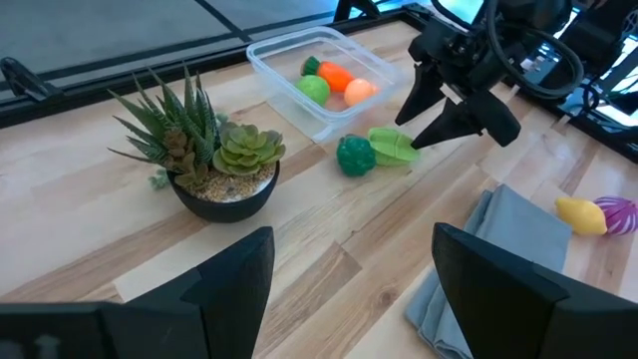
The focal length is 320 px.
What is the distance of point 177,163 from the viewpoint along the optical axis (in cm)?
25.9

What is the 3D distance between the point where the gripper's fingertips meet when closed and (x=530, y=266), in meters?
0.053

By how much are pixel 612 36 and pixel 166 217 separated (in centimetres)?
69.2

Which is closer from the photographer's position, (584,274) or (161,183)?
(161,183)

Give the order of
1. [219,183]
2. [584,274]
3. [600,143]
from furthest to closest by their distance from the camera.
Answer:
[600,143] > [584,274] > [219,183]

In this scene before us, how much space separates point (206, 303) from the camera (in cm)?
6.1

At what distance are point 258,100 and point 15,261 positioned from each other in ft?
1.032

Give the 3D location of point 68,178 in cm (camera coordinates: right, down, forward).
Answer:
(-25.5, -0.5, 32.2)

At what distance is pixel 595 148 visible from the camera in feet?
1.902

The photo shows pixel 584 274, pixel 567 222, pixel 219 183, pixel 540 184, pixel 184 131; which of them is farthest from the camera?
pixel 540 184

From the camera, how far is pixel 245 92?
1.531 feet

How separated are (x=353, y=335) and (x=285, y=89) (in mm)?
279

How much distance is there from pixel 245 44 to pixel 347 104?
19.3cm

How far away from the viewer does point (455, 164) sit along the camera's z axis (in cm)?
46.7

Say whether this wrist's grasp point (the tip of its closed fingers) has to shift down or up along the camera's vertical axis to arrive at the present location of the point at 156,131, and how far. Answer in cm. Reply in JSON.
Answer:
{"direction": "up", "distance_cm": 6.3}

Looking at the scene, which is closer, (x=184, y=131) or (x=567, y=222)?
(x=184, y=131)

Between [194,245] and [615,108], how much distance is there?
0.807m

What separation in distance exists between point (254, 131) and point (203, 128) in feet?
0.155

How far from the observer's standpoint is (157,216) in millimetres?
316

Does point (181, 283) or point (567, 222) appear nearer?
point (181, 283)

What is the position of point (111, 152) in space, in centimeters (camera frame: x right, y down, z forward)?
(-23.1, -3.4, 35.2)

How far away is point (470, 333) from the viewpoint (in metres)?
0.084

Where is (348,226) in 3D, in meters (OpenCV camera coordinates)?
(0.029, 0.049, 0.358)

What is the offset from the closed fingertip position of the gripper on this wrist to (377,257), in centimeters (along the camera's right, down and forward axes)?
(4.8, 6.0, 23.1)

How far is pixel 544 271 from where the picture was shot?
0.069m

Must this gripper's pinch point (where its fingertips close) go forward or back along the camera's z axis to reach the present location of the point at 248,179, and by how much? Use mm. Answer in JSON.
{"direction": "forward", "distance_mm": 182}

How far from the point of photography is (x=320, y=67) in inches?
19.23
